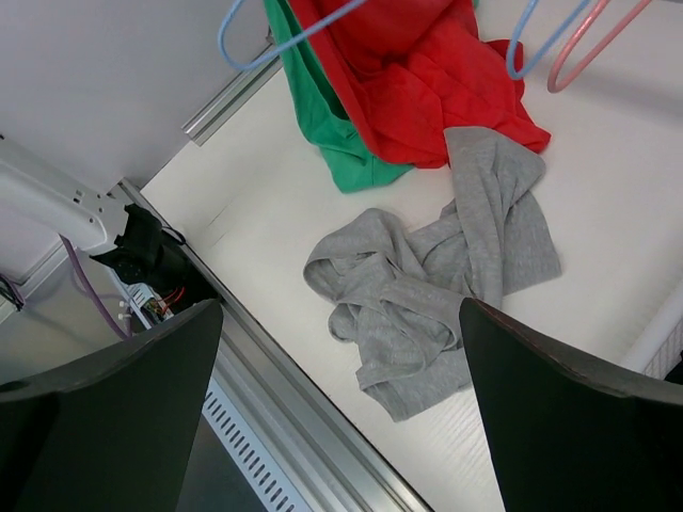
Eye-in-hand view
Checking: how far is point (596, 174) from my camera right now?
0.496 metres.
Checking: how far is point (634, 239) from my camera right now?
0.448 metres.
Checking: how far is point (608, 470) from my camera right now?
0.068 metres.
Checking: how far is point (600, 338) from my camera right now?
0.417 metres.
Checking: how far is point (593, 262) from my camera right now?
0.452 metres.
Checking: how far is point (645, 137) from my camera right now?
0.495 metres.
